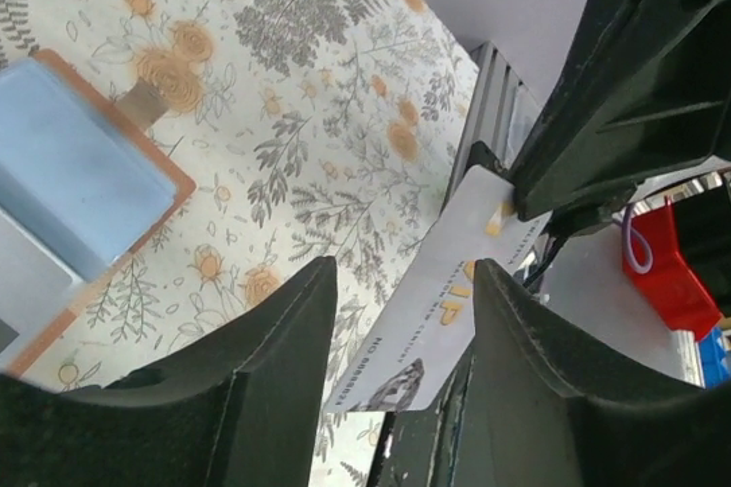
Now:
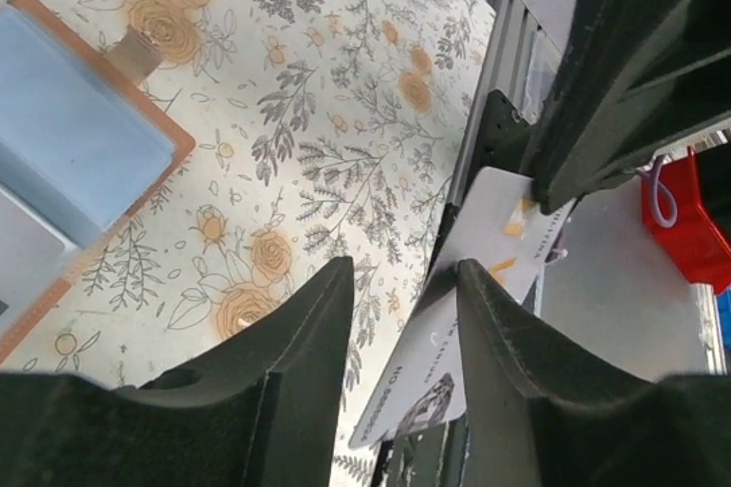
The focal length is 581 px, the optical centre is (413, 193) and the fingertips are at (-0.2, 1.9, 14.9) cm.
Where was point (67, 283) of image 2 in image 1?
[73, 314]
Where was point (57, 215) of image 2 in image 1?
[65, 250]
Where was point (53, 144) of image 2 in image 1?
[65, 184]
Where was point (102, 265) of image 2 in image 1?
[106, 299]
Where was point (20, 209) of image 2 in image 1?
[32, 243]
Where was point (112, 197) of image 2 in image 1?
[117, 233]
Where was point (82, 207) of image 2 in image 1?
[89, 243]
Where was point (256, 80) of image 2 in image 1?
[253, 128]
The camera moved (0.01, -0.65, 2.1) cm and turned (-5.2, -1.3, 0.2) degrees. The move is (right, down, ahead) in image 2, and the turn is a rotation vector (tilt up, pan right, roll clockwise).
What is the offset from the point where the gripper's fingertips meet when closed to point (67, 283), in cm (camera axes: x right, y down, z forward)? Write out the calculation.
Match in image 1: (73, 314)
Lens distortion: small
Corrected for the turn = (73, 314) rotated by (5.2, 1.3, -0.2) degrees = (96, 260)
Parallax in x = 96 - 67 = 29 px
Pixels from centre = 96 - 413 = -317 px
Depth = (focal length · move right - pixels from centre · move ahead) / parallax = (581 · 0.01 - (-317) · 2.1) / 29 = (5.81 - (-665.7)) / 29 = 671.51 / 29 = 23.2 cm
Right of the camera ≈ -14.0 cm
Down from the camera ≈ 3.6 cm
Offset = (right, down, depth) - fingertips = (-14.0, 3.6, 23.2) - (-0.2, 1.9, 14.9) = (-13.8, 1.7, 8.3) cm
If I closed now, would that point be between the fingertips? no
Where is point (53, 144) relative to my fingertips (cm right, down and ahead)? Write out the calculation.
Match in image 1: (65, 184)
Lens distortion: small
Corrected for the turn = (65, 184) rotated by (5.2, 1.3, -0.2) degrees = (81, 133)
Parallax in x = 81 - 53 = 28 px
Pixels from centre = 81 - 413 = -332 px
Depth = (focal length · move right - pixels from centre · move ahead) / parallax = (581 · 0.01 - (-332) · 2.1) / 28 = (5.81 - (-697.2)) / 28 = 703.01 / 28 = 25.1 cm
Right of the camera ≈ -15.8 cm
Down from the camera ≈ -2.1 cm
Offset = (right, down, depth) - fingertips = (-15.8, -2.1, 25.1) - (-0.2, 1.9, 14.9) = (-15.6, -4.0, 10.2) cm
If I closed now, would that point be between the fingertips? no
